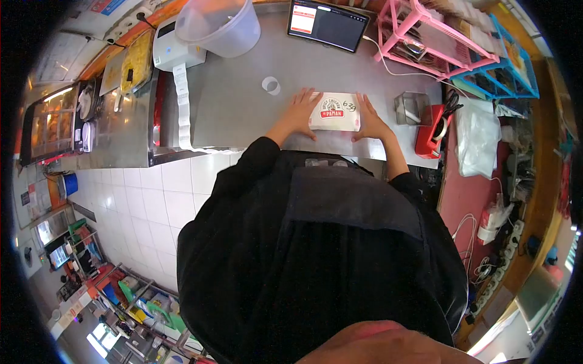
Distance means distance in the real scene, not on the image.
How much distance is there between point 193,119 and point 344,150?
580 millimetres

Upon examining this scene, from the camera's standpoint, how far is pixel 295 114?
0.484 metres

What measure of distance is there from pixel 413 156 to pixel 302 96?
17.40 inches

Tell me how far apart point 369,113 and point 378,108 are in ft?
0.352

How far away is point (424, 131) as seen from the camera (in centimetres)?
53.0

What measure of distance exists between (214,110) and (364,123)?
1.678 feet

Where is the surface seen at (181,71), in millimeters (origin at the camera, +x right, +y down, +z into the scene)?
(-419, -416, 474)

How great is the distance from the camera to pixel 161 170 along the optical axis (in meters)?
1.431

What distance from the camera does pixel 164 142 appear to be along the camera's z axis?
626 millimetres

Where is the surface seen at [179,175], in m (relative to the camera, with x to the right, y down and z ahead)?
(-1.084, -0.112, 1.448)

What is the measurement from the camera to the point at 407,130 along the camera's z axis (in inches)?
22.35

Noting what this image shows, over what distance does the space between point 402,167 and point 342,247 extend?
265mm

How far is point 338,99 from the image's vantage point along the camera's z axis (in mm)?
506

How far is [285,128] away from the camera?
470 mm

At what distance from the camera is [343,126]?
0.518 meters

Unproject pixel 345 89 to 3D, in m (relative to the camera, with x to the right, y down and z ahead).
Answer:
(0.155, -0.325, 0.547)

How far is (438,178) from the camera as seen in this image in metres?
0.743

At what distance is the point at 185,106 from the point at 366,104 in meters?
0.625
